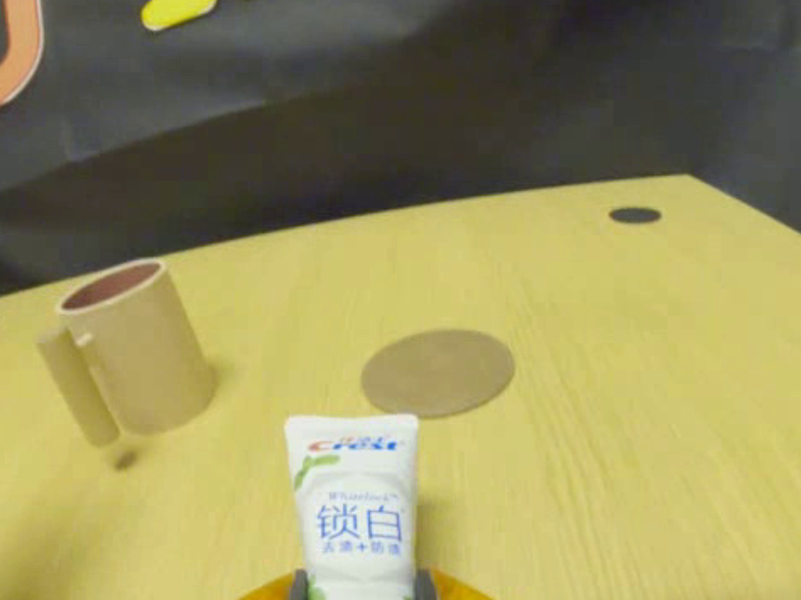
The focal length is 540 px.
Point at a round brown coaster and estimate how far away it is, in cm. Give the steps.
Pixel: (436, 372)
Edge pixels: (364, 392), (512, 355)
Size in pixels = sqrt((512 - 364)**2 + (392 - 355)**2) = 153 px
Real size ~ 9.1 cm
Distance = focal length * real size / size in pixels = 540 * 9.1 / 153 = 32.1 cm
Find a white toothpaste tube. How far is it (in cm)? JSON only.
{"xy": [355, 565], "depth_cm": 13.0}
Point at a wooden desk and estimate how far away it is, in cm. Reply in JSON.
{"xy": [727, 463], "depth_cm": 20.2}
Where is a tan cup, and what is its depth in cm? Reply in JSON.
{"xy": [137, 343], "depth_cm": 28.0}
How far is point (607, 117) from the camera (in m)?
0.545
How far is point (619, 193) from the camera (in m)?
0.563
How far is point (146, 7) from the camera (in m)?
0.537
